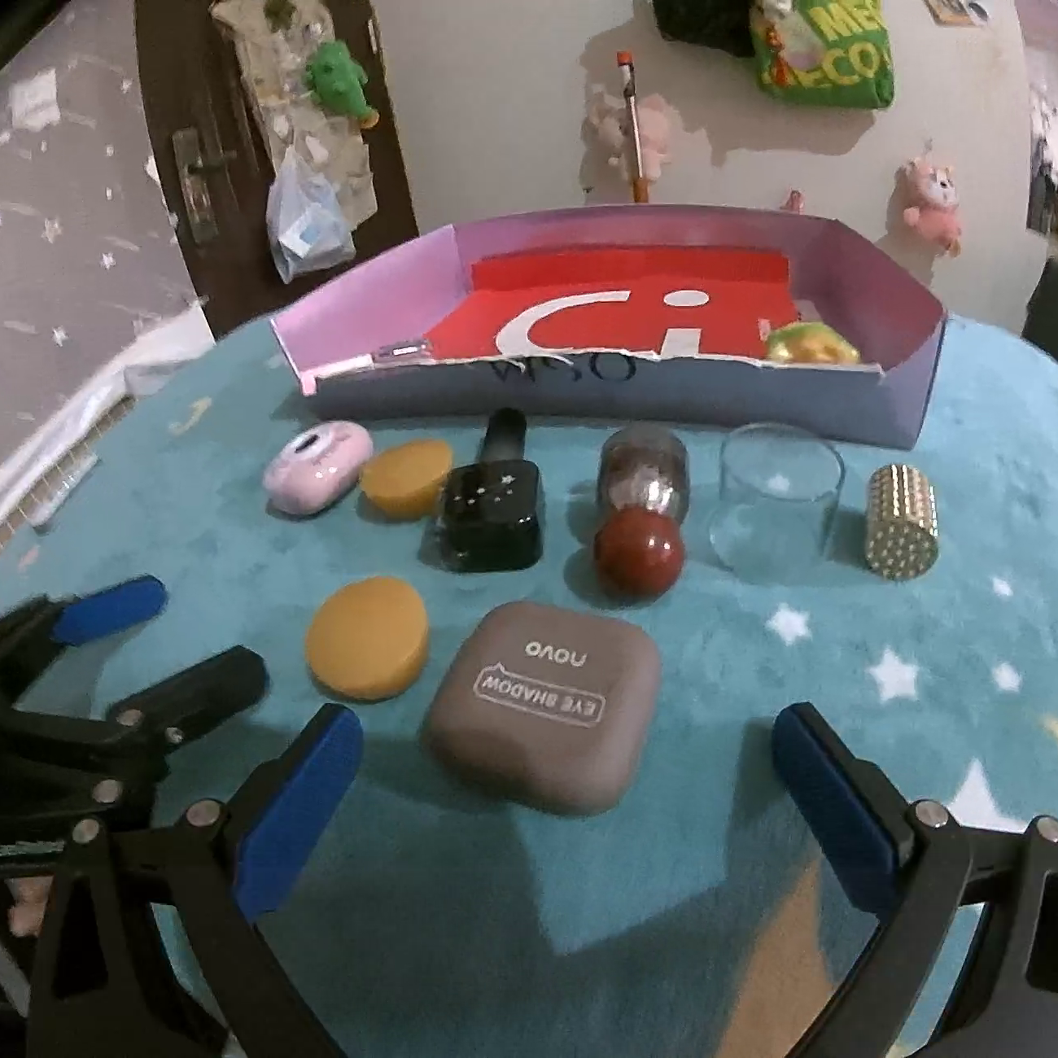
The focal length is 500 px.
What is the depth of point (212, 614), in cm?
16.3
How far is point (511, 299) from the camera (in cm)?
34.9
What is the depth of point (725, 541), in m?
0.148
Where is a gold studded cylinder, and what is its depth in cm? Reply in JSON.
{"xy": [900, 497], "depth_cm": 12.8}
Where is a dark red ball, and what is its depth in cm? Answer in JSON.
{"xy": [638, 548], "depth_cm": 13.2}
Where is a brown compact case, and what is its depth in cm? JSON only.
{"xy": [544, 706], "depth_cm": 10.5}
